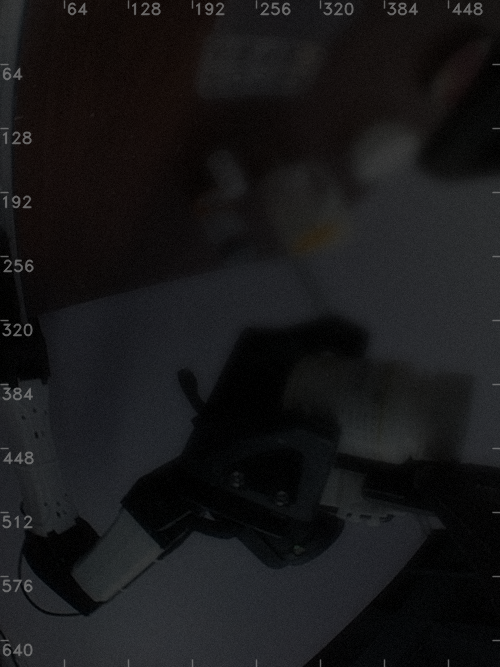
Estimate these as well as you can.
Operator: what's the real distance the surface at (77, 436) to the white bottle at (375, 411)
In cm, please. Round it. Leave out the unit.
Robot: 62
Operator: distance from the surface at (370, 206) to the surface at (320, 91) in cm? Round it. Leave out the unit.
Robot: 48
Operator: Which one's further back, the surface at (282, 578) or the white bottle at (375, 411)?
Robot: surface at (282, 578)
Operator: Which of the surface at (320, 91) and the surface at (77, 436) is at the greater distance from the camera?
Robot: surface at (77, 436)
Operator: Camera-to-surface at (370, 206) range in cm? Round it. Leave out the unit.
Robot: 79
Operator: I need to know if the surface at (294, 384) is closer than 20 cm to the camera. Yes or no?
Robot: yes
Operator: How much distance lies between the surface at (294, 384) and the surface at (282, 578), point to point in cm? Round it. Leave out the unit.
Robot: 77
